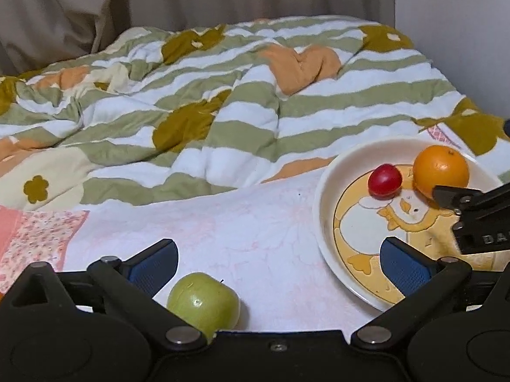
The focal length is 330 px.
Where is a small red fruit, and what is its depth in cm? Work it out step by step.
Position in the image: (385, 181)
Endpoints: (385, 163), (385, 199)
Size in the image = 199 − 163 = 36 px
Physical size ≈ 3.5 cm
Depth = focal length × physical size / size in the image = 330 × 3.5 / 36 = 32.1 cm
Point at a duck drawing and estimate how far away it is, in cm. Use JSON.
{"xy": [369, 228], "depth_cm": 28.5}
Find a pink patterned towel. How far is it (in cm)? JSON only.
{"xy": [18, 234], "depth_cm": 31.0}
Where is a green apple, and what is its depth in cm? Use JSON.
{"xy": [203, 304], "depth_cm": 20.5}
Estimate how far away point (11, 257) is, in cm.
27.4
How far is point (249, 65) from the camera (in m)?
0.854
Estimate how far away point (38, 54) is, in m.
0.987
